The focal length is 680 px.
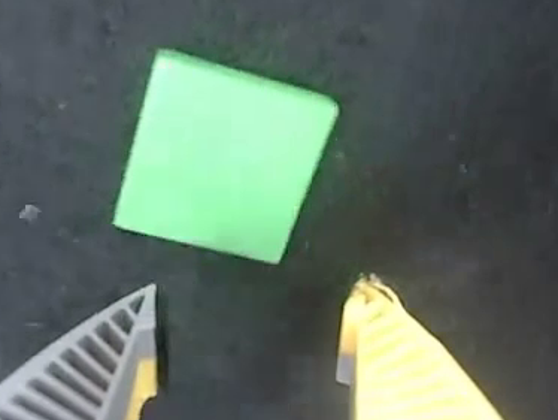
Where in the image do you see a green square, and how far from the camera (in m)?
(227, 157), 0.130 m

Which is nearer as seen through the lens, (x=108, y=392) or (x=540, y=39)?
(x=108, y=392)

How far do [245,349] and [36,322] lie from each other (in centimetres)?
4.8

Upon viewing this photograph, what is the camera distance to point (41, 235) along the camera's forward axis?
14.0 cm

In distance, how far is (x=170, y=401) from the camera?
0.163 meters

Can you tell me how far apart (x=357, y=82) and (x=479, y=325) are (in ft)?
0.218

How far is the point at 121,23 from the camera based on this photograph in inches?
4.90

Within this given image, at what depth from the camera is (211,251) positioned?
14.7cm

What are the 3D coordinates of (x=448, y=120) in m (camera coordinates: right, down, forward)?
(0.034, -0.018, 0.142)

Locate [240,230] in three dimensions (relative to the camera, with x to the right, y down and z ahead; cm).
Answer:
(-0.8, 0.4, 13.6)

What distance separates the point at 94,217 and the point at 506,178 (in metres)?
0.087

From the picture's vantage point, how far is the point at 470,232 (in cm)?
15.4

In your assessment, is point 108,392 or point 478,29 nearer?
point 108,392

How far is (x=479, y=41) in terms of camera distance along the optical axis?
0.447 feet

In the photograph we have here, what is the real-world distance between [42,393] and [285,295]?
0.230ft

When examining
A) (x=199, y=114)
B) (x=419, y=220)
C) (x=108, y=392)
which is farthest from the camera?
(x=419, y=220)

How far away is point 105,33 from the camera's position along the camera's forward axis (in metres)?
0.125

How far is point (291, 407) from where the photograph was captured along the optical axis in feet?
0.550
